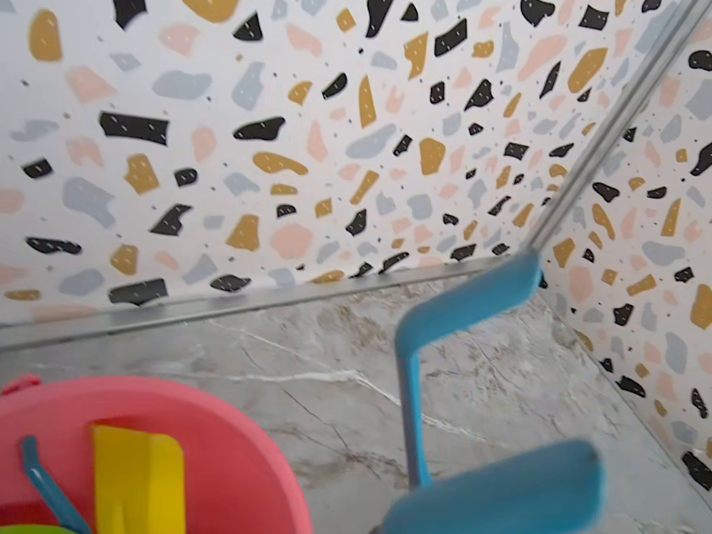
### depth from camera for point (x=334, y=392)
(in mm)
It's about 548 mm away.

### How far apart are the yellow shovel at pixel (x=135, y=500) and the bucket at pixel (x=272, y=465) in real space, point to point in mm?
They're about 74 mm apart.

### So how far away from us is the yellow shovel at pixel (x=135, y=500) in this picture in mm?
Close to 284 mm.

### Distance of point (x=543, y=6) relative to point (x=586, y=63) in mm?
It comes to 141 mm.

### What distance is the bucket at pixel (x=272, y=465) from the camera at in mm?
I'd estimate 294 mm.

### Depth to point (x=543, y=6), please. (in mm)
The depth is 526 mm.

